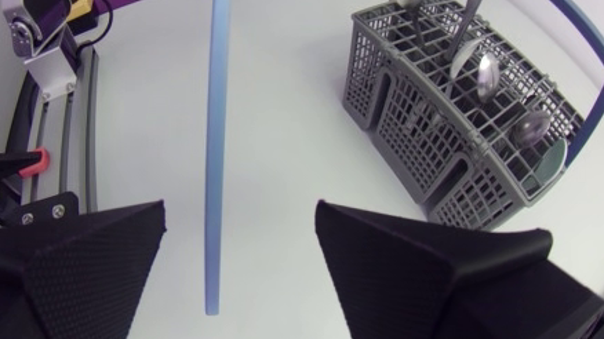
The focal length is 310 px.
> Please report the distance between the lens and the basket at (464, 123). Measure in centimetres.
Approximately 19.4 centimetres.
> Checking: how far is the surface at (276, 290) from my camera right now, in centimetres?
Its depth is about 25.2 centimetres.
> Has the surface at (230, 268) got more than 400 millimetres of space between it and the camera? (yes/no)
No.
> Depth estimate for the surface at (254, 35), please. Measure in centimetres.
Estimated at 42.5 centimetres.
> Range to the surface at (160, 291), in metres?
It's roughly 0.242 metres from the lens.
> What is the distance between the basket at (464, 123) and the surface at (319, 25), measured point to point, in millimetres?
Estimated: 321 millimetres.
